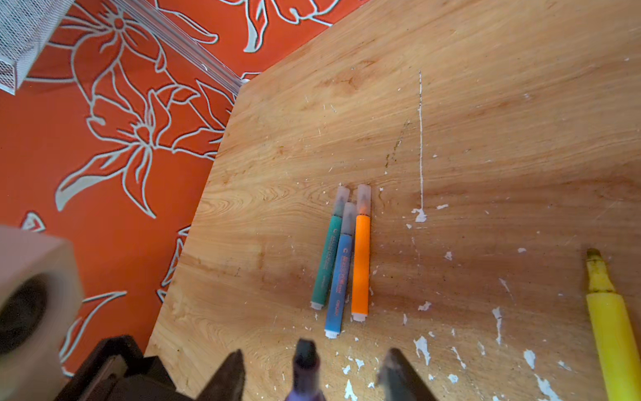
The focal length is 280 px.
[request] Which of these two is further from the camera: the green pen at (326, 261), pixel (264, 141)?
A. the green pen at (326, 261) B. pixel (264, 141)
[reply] B. pixel (264, 141)
